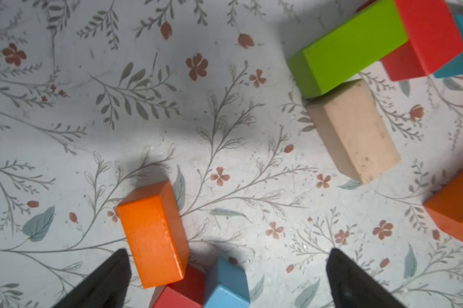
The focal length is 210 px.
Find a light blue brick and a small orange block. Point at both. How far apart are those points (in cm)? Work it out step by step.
Light blue brick: pixel (226, 304), depth ≈ 14.6 cm
Small orange block: pixel (147, 209), depth ≈ 13.4 cm
Offset in the image plane ≈ 8.5 cm
Depth offset = 14.6 - 13.4 = 1.2 cm
Distance = √(offset in the image plane² + depth offset²) = √(8.5² + 1.2²) = 8.6 cm
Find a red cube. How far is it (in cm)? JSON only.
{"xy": [435, 43], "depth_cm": 12.6}
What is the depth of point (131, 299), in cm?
17.3
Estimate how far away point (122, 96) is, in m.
0.149
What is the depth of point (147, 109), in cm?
15.1
